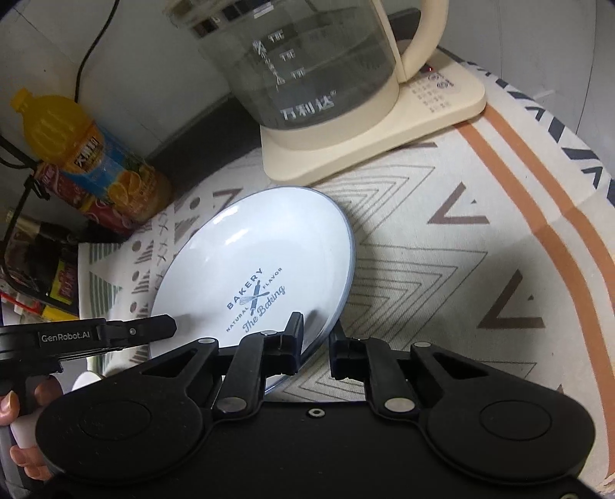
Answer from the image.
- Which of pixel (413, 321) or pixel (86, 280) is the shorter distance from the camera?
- pixel (413, 321)
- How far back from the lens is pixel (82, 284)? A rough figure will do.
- 0.30 m
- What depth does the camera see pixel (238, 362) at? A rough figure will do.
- 0.08 m
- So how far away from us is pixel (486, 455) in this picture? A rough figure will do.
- 0.04 m
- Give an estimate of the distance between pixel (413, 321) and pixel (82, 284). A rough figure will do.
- 0.41 m
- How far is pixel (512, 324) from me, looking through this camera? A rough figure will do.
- 0.14 m
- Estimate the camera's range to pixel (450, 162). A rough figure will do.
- 0.21 m
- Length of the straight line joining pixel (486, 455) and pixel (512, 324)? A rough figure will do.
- 0.14 m
